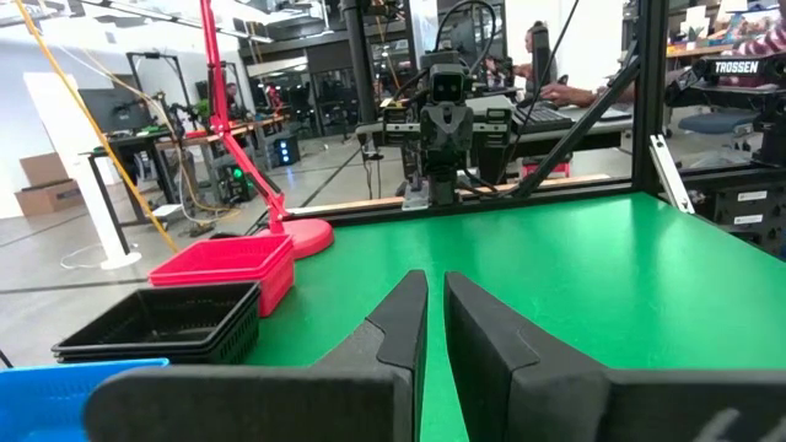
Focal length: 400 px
| vertical error from the tool axis to the blue basket near (x=44, y=392), wrist view (centimetres; positive means down) | 18.1 |
| alignment offset from the gripper's centerline to the black basket near (x=187, y=324) (centimetres; use signs: + is left and down) | [25.4, 21.0] |
| the blue basket near (x=44, y=392) lateral side vs the fingertips | left |
| forward reach from the gripper tips to the blue basket near (x=44, y=392) (centimetres) | 15.6 |
| the black basket near (x=187, y=324) approach depth from the gripper tips (centimetres) | 29.6 |
